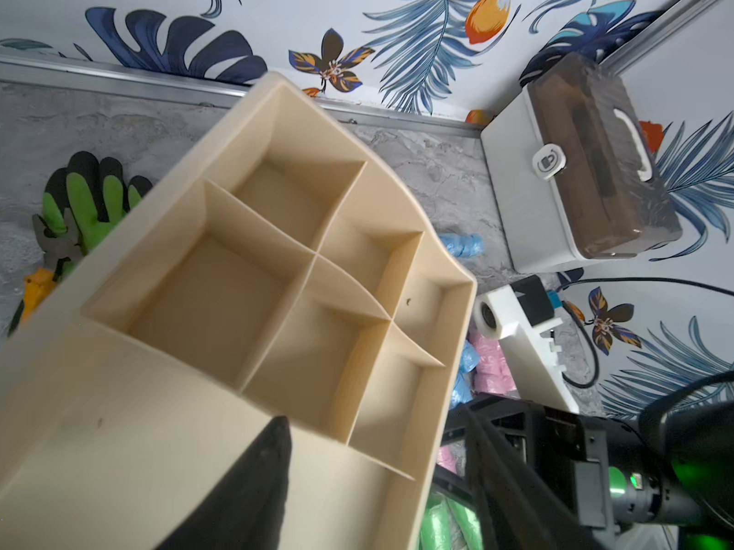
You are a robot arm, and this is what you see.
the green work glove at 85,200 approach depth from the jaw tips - 9.3 in.
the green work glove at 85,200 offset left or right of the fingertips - Left: 11.5 in.
